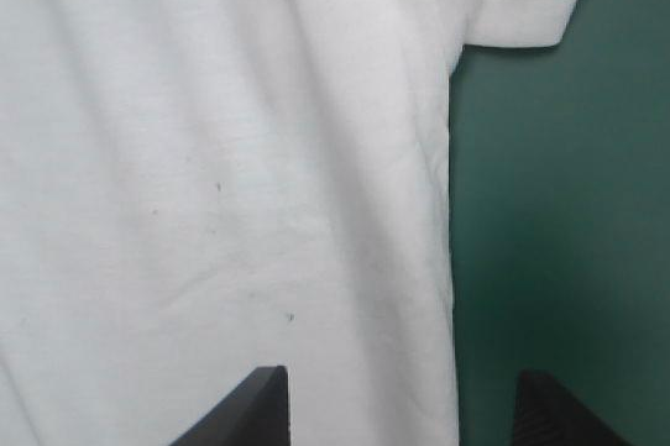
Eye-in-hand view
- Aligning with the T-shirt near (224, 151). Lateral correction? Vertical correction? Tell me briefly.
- It needs 6.3 centimeters to the left and 2.9 centimeters up.
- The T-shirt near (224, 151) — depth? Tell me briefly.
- Looks like 22.0 centimeters.
